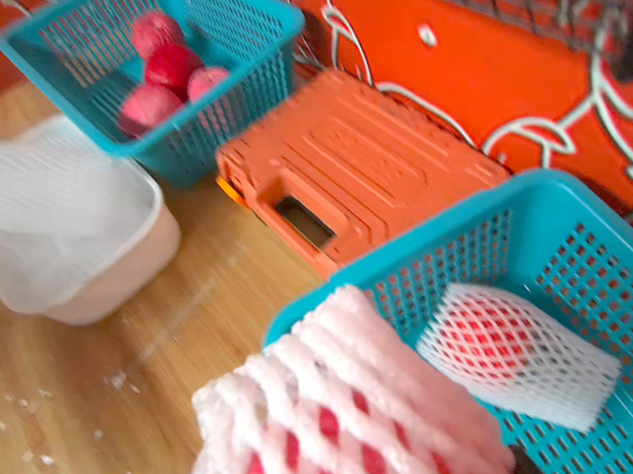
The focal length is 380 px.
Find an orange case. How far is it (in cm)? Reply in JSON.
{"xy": [341, 149], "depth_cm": 41.0}
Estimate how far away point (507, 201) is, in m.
0.300
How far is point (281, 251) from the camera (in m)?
0.424
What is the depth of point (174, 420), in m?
0.346
